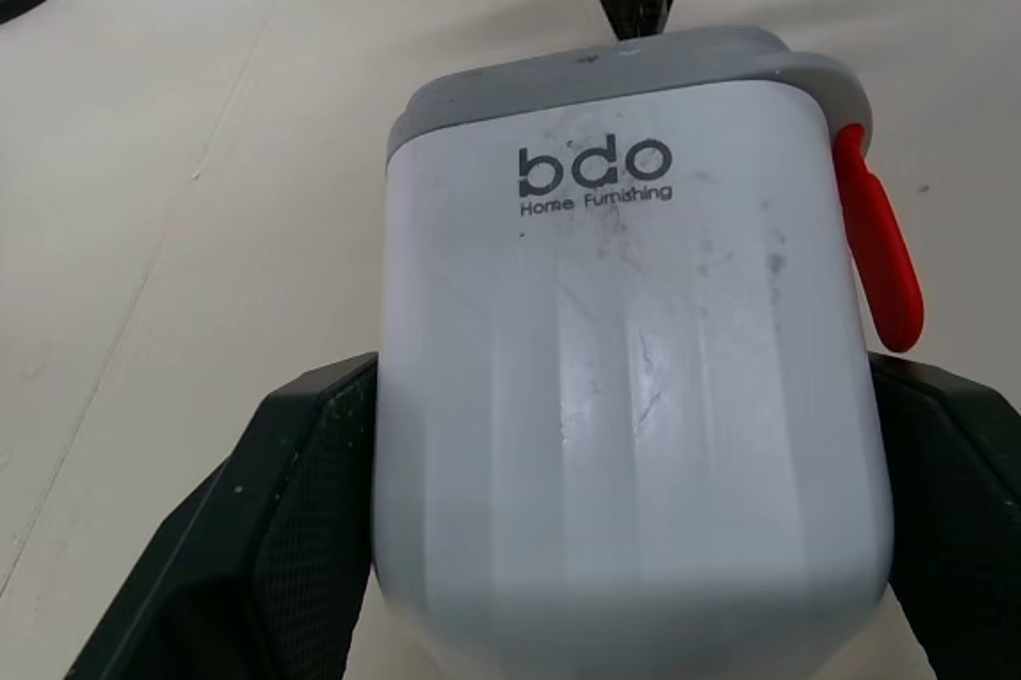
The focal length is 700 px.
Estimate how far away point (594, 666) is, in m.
0.071
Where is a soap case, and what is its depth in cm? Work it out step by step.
Pixel: (632, 388)
Edge pixels: (377, 392), (868, 365)
Size in pixels = sqrt((868 - 377)^2 + (392 - 365)^2) = 492 px
True size: about 5.8 cm
Depth = focal length * true size / size in pixels = 700 * 5.8 / 492 = 8.3 cm
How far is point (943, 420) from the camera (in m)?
0.073
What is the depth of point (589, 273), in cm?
8.2
